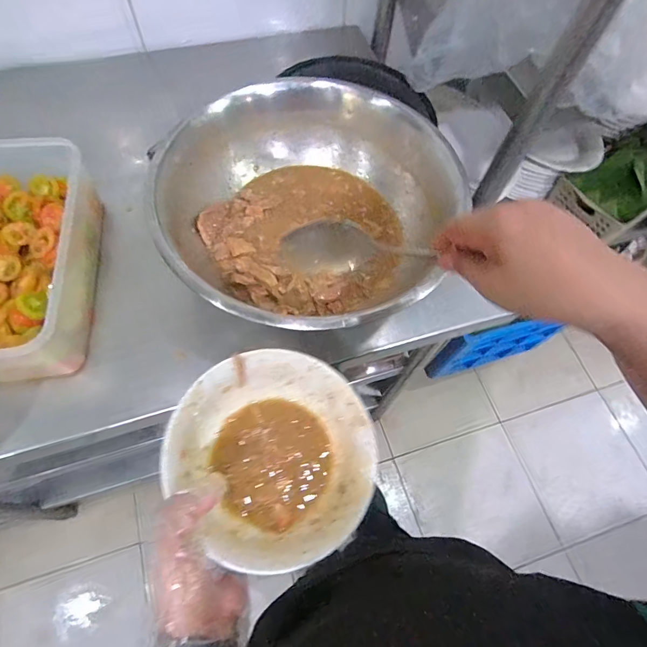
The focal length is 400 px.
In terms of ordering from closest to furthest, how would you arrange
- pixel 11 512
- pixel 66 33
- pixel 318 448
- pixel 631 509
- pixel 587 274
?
1. pixel 587 274
2. pixel 318 448
3. pixel 66 33
4. pixel 11 512
5. pixel 631 509

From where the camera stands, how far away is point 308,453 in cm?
38.3

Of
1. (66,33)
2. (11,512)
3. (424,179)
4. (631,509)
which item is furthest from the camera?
(631,509)

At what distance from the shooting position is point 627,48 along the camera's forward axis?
1.530ft

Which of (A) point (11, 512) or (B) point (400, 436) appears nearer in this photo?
(A) point (11, 512)

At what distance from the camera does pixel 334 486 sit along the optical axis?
0.367 meters

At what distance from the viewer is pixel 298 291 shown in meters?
0.510

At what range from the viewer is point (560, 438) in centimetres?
133.4

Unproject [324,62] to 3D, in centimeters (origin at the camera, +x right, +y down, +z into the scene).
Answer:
(0.2, -49.3, 76.4)

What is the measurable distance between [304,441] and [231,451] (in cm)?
6.8

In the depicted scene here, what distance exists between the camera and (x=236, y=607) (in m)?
0.293

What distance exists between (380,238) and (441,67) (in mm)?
258

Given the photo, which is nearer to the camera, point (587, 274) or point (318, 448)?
point (587, 274)

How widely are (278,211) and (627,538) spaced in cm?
141.5

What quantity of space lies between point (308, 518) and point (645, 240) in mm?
1693

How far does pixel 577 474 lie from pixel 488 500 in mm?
287

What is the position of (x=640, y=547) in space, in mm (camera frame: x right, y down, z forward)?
(931, 659, 1189)

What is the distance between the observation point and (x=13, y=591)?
47.74 inches

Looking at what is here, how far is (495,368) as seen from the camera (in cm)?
145.8

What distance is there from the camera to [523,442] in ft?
4.568

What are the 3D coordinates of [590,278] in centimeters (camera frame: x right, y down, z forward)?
(14.9, -2.5, 22.5)

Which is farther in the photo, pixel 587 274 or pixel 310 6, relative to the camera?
pixel 310 6

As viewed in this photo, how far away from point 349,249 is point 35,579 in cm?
155.4
